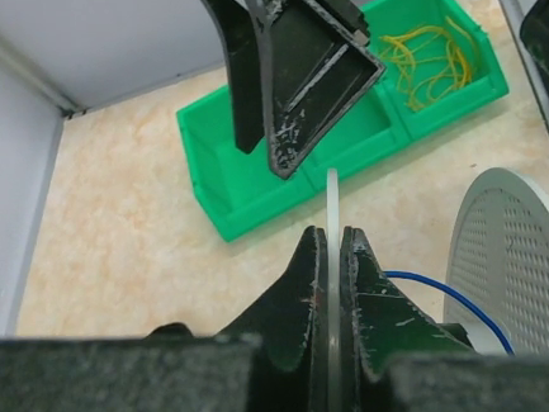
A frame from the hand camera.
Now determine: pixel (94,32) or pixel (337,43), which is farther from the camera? Pixel (94,32), I'd say.
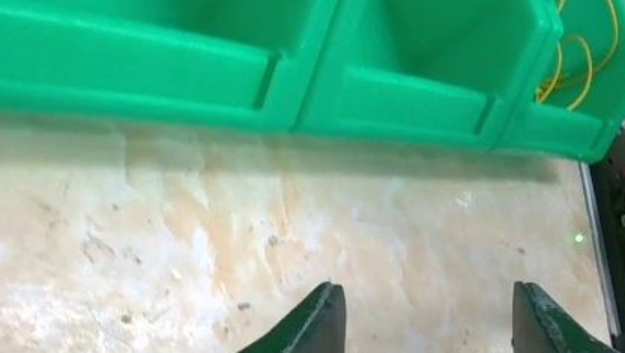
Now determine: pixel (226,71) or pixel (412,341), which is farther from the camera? Pixel (412,341), I'd say.
